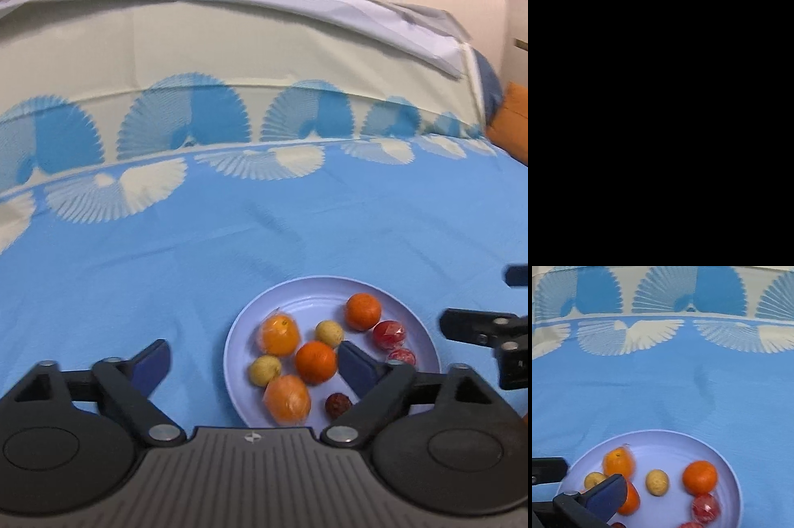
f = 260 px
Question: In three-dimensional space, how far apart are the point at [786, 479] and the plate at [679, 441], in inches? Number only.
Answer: 5.2

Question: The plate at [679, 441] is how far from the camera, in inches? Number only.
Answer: 12.2

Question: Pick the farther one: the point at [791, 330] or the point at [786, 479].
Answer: point at [791, 330]

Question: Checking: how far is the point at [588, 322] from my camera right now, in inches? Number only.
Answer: 26.0

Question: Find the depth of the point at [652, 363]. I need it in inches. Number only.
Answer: 19.7

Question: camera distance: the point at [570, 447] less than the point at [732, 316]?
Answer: yep

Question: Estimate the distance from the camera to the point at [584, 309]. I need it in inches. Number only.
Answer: 25.5

